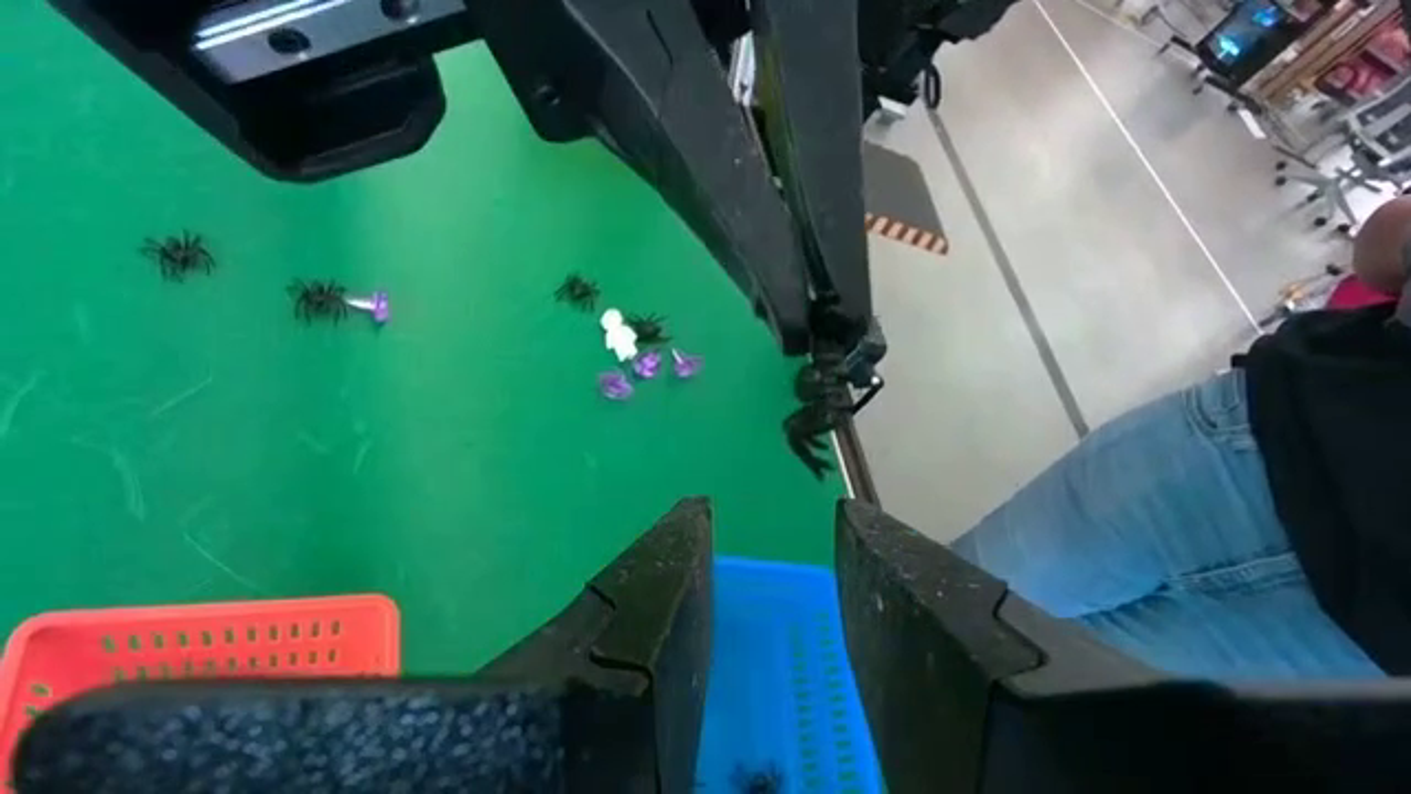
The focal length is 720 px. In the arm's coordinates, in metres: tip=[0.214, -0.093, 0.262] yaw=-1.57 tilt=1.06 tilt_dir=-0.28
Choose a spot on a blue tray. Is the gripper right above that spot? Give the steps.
Blue tray: at (785, 726)
Spot straight below the gripper: (463, 786)
Gap right in the image ≈ 0.159 m
Gap up in the image ≈ 0.038 m
Image right, in the arm's axes = (cos(yaw), sin(yaw)) = (cos(-1.57), sin(-1.57)) = (0.001, -1.000)
Image up, in the arm's axes = (-sin(yaw), cos(yaw)) = (1.000, 0.001)
Move = gap right × image right + gap up × image up = 0.159 × (0.001, -1.000) + 0.038 × (1.000, 0.001) = (0.038, -0.159) m
New position = tip + move = (0.214, -0.093) + (0.038, -0.159) = (0.252, -0.252) m
Length of the move = √(0.038² + (-0.159)²) = 0.163 m
Lined up (within 0.02 m)? 0.163 ≥ 0.02, so no
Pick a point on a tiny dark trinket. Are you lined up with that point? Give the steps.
Tiny dark trinket: at (179, 254)
Spot straight below the gripper: (463, 786)
Gap right in the image ≈ -0.194 m
Gap up in the image ≈ 0.233 m
Image right, in the arm's axes = (cos(yaw), sin(yaw)) = (cos(-1.57), sin(-1.57)) = (0.001, -1.000)
Image up, in the arm's axes = (-sin(yaw), cos(yaw)) = (1.000, 0.001)
Move = gap right × image right + gap up × image up = -0.194 × (0.001, -1.000) + 0.233 × (1.000, 0.001) = (0.233, 0.194) m
New position = tip + move = (0.214, -0.093) + (0.233, 0.194) = (0.447, 0.101) m
Length of the move = √(0.233² + 0.194²) = 0.303 m
Lined up (within 0.02 m)? 0.303 ≥ 0.02, so no
